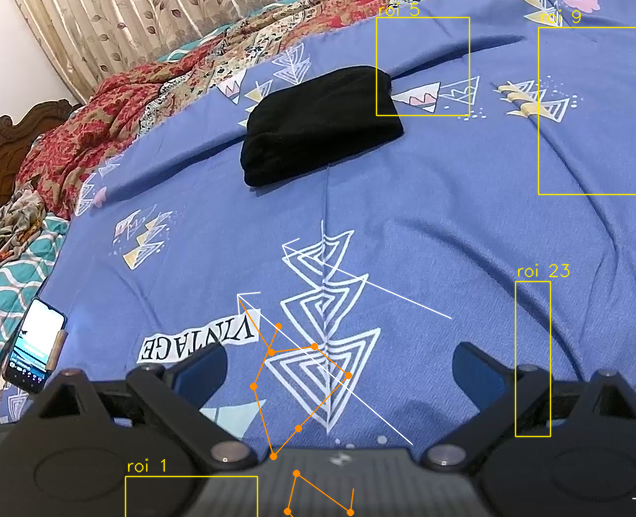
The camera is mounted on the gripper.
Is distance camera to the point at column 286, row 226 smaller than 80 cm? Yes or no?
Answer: yes
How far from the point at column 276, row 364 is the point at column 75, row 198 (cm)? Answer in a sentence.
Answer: The point at column 75, row 198 and the point at column 276, row 364 are 89.7 cm apart.
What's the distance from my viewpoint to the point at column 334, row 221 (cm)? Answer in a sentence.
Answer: The point at column 334, row 221 appears at a camera distance of 36.3 cm.
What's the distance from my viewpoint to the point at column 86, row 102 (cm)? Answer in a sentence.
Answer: Relative to the camera, the point at column 86, row 102 sits at a depth of 134.4 cm.
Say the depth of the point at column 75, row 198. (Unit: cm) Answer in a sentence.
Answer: Seen from the camera, the point at column 75, row 198 lies at a depth of 84.6 cm.
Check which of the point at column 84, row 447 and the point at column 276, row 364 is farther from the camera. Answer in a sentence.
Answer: Between the point at column 84, row 447 and the point at column 276, row 364, the object deeper in the scene is the point at column 276, row 364.
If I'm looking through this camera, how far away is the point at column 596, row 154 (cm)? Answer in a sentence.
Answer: The camera sees the point at column 596, row 154 at a depth of 25.2 cm.
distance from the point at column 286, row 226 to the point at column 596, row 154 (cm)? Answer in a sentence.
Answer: The 3D distance between the point at column 286, row 226 and the point at column 596, row 154 comes to 33.0 cm.
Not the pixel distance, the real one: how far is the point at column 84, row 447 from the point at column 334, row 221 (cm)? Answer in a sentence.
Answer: The Euclidean distance from the point at column 84, row 447 to the point at column 334, row 221 measures 32.7 cm.
